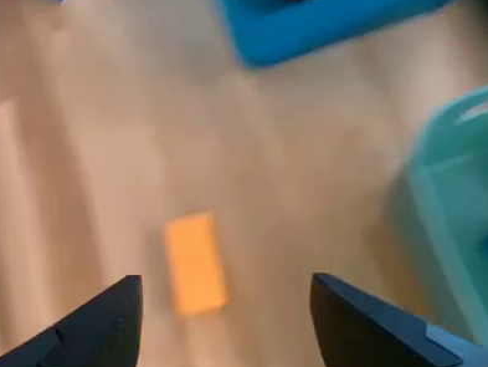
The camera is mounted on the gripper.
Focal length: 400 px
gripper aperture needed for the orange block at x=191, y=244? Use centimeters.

3.2 cm

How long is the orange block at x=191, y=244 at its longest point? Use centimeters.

6.3 cm

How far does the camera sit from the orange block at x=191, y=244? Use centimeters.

26.6 cm

